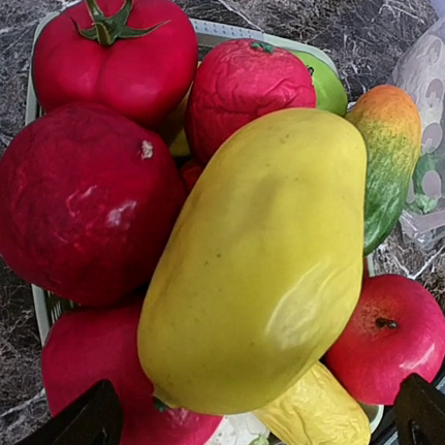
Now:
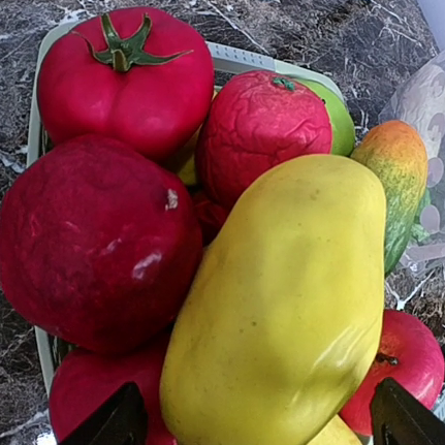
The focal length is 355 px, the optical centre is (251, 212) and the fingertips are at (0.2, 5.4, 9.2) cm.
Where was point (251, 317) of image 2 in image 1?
[216, 250]
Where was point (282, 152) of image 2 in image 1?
[262, 110]
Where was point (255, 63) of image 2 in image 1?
[244, 37]
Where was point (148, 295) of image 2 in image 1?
[125, 240]
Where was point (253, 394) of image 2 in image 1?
[218, 326]
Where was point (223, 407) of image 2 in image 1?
[190, 340]
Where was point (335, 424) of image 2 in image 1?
[331, 388]
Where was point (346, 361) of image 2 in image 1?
[319, 300]
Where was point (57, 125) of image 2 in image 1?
[48, 98]
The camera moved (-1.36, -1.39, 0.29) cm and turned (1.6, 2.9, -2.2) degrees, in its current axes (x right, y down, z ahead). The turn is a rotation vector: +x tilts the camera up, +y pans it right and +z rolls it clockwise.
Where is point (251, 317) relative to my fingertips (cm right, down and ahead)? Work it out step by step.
In image 1: (216, 250)
Lens distortion: small
Without the rotation = (216, 250) rotated by (-1.6, -2.9, 2.2) degrees = (196, 259)
Parallax in y = 259 - 317 = -58 px
Pixels from centre = 259 - 212 = 47 px
Depth = (focal length × move down - pixels from centre × move ahead) / parallax = (355 × (-1.39) - 47 × 0.29) / (-58) = (-493.45 - 13.63) / (-58) = -507.08 / (-58) = 8.7 cm
Right of the camera = (x - centre x) × depth / focal length = (251 - 251) × 8.7 / 355 = 0.0 cm
Down from the camera = (y - centre y) × depth / focal length = (317 - 212) × 8.7 / 355 = 2.6 cm
Offset = (right, down, depth) - fingertips = (0.0, 2.6, 8.7) - (0.2, 5.4, 9.2) = (-0.2, -2.8, -0.5) cm
If I closed now, would that point be between the fingertips? no
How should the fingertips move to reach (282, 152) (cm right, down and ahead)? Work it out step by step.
In image 1: (262, 110)
Lens distortion: small
Without the rotation = (262, 110) rotated by (-1.6, -2.9, 2.2) degrees = (248, 121)
Parallax in x = 248 - 282 = -34 px
Pixels from centre = 248 - 251 = -3 px
Depth = (focal length × move right - pixels from centre × move ahead) / parallax = (355 × (-1.36) - (-3) × 0.29) / (-34) = (-482.8 - (-0.87)) / (-34) = -481.93 / (-34) = 14.2 cm
Right of the camera = (x - centre x) × depth / focal length = (282 - 251) × 14.2 / 355 = 1.2 cm
Down from the camera = (y - centre y) × depth / focal length = (152 - 212) × 14.2 / 355 = -2.4 cm
Offset = (right, down, depth) - fingertips = (1.2, -2.4, 14.2) - (0.2, 5.4, 9.2) = (1.0, -7.8, 5.0) cm
If I closed now, would that point be between the fingertips? no
